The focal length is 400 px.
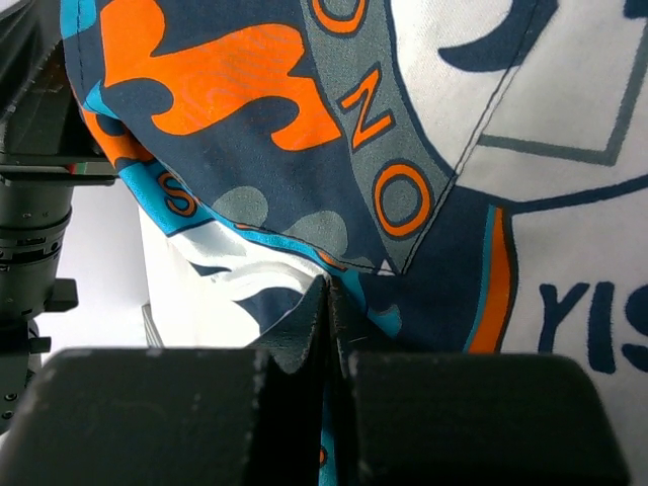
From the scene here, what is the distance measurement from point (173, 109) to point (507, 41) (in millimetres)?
137

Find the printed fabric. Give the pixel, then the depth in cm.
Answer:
[385, 132], 11.8 cm

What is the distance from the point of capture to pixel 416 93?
0.106 meters

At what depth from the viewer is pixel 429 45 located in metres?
0.097

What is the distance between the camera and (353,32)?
11.6 cm

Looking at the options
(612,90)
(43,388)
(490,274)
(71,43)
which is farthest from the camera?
(71,43)

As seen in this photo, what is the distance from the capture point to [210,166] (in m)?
0.168

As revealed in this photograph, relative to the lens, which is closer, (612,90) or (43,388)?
(43,388)

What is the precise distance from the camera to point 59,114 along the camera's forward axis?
183mm

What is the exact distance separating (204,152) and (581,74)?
0.140 meters

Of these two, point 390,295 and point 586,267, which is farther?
point 390,295

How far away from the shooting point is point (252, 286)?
179 millimetres

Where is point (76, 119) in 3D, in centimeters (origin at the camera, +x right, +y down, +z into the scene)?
(-12.5, -6.2, 18.4)

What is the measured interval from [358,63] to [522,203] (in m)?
0.065

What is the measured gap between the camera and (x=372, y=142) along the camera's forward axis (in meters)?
0.122

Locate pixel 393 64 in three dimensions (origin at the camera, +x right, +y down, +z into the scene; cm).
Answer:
(1.7, -5.2, 10.9)

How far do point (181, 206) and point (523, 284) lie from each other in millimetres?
154

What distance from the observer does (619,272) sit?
2.97 inches
